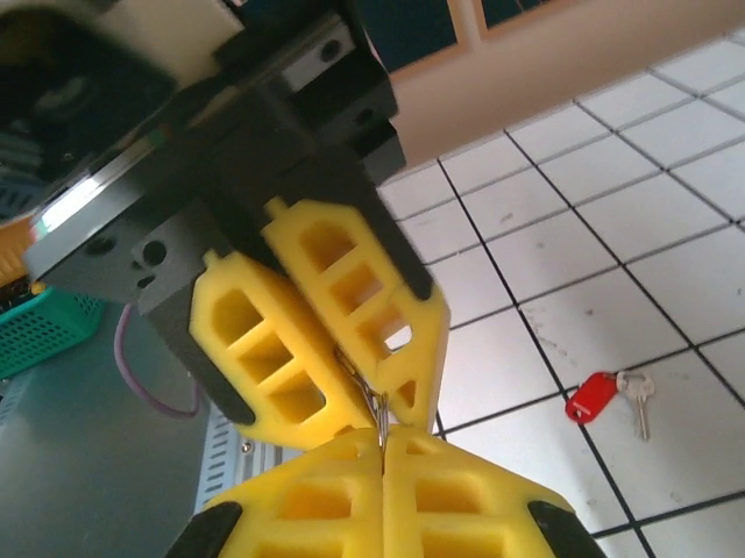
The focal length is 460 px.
[INFO] the red tag long side: 48 mm.
[INFO] camera-nearest of the red tag and the teal basket: The red tag.
